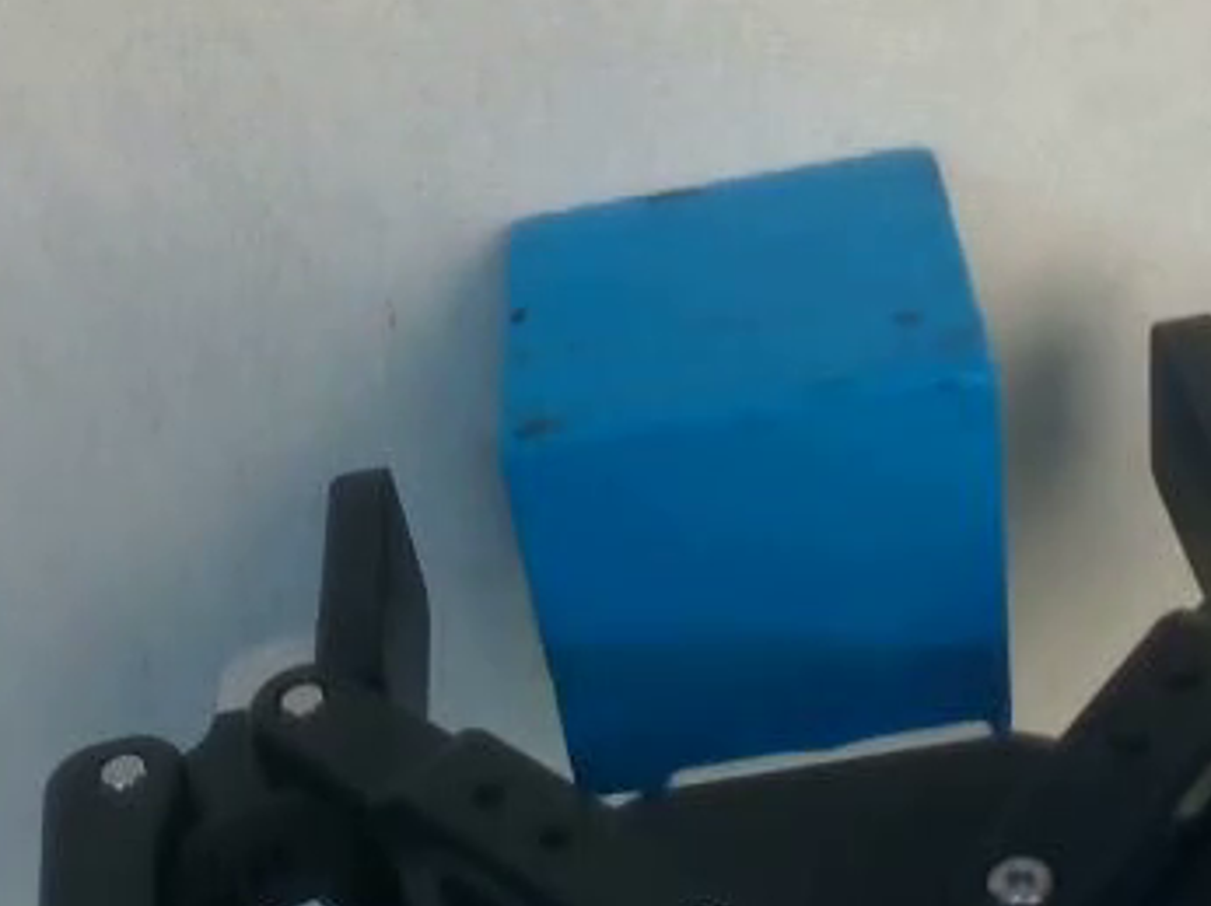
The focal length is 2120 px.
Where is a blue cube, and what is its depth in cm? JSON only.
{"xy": [747, 369], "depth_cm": 21.5}
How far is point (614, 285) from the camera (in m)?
0.23
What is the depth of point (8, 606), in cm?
29.2
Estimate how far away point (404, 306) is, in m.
0.26
